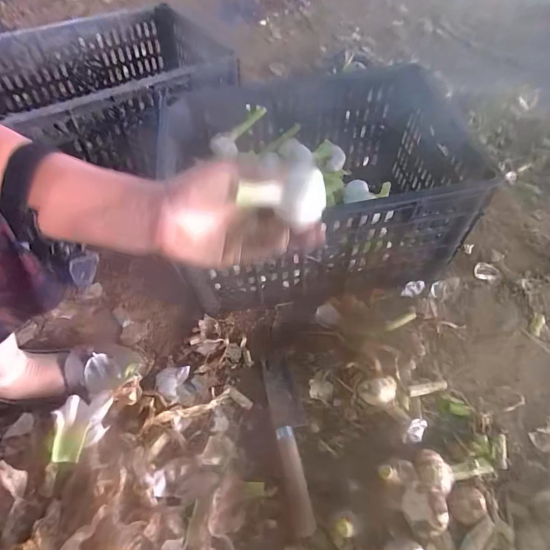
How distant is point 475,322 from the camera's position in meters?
0.573

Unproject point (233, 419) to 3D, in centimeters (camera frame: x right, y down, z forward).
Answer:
(-6.0, 21.2, 51.2)

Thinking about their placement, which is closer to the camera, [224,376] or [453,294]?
[224,376]

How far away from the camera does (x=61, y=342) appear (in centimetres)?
56.0

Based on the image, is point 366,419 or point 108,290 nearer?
point 366,419

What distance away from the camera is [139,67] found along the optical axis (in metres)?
0.860

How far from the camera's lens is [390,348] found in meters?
0.540

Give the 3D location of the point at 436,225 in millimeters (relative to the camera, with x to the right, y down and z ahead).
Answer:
(227, -70, 493)

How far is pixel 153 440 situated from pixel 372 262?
1.344 ft

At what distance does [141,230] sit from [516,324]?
1.961ft

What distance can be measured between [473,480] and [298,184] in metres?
0.438

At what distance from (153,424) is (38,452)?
14.2 centimetres

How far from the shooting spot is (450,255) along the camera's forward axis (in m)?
0.556

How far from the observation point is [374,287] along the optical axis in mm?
606

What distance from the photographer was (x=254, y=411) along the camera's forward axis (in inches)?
20.29

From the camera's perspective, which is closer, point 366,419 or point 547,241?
point 366,419

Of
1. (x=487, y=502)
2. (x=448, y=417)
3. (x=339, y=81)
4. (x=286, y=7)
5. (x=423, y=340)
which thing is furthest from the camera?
(x=286, y=7)

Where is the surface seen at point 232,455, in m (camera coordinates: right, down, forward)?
(-0.056, 0.239, 0.462)

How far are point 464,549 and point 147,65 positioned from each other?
3.562 feet

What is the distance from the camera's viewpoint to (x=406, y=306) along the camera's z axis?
58.4cm

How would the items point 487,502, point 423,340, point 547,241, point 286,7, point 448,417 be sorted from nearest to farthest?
point 487,502 < point 448,417 < point 423,340 < point 547,241 < point 286,7

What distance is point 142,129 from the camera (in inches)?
26.51

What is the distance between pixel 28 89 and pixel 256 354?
723 millimetres
